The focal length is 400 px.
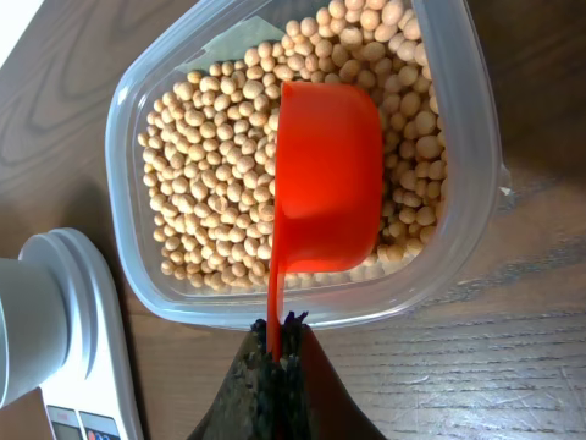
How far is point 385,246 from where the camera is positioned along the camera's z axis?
0.462 feet

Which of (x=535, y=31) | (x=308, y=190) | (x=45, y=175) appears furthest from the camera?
(x=45, y=175)

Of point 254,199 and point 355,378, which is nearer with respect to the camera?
point 254,199

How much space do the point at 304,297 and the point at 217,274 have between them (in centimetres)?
5.5

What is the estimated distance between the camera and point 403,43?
0.129 m

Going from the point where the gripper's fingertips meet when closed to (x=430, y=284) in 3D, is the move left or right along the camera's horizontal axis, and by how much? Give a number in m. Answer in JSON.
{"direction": "right", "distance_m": 0.041}

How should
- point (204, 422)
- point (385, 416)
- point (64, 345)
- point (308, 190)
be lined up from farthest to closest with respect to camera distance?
1. point (64, 345)
2. point (385, 416)
3. point (308, 190)
4. point (204, 422)

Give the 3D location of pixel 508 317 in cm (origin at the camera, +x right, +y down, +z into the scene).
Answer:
(8.2, 3.7, 15.6)

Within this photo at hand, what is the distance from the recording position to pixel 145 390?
12.10 inches

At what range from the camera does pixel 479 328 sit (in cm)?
16.2

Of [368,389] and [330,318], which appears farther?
[368,389]

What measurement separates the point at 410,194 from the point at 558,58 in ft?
0.236

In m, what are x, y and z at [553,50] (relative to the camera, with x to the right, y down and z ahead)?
(0.091, -0.059, 0.143)

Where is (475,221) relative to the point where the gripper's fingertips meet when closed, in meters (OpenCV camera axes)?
(0.049, -0.034, 0.001)

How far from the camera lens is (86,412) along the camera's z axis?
0.328 m

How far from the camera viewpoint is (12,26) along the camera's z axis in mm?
416

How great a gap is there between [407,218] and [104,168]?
285mm

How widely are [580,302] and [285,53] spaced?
0.453 ft

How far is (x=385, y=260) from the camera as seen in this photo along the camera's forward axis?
0.139m

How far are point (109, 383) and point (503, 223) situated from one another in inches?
11.55

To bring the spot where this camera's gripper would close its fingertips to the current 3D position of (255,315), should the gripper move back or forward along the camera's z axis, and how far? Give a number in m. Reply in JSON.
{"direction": "forward", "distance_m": 0.047}

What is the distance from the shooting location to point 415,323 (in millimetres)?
177

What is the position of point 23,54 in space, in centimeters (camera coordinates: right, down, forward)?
(-30.9, -19.0, 43.1)

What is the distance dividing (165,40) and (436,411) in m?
0.192

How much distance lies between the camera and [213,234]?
6.70 inches

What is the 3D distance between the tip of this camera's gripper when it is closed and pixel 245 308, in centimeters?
5.4

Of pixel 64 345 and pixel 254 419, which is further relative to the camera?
pixel 64 345
